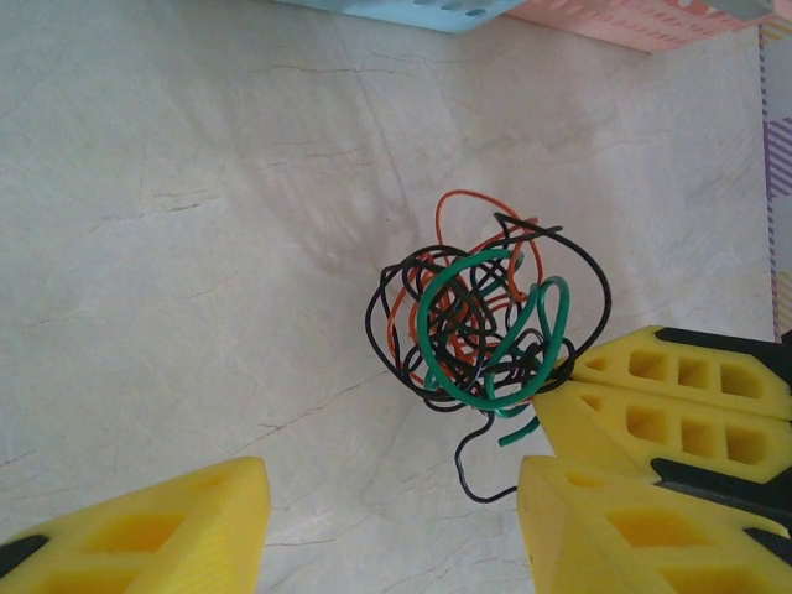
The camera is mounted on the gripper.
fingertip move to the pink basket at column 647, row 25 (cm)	right by 15, up by 9, forward by 25
